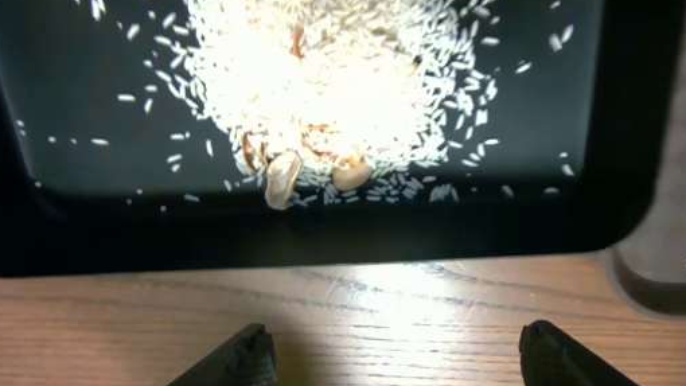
required lateral move for the black tray at 35,230	Left
the black tray at 35,230 ahead of fingertips along the approach axis	86mm
